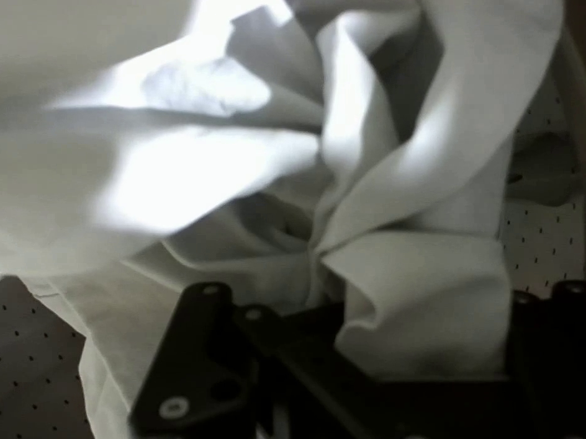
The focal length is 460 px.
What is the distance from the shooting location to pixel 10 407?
0.365m

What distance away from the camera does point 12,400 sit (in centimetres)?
36.6

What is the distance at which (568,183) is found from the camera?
1.208 feet

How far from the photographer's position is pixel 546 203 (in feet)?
1.288

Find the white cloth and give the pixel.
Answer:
(380, 200)

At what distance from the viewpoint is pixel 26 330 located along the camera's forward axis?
0.367 m

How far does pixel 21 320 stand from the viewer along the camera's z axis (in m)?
0.365
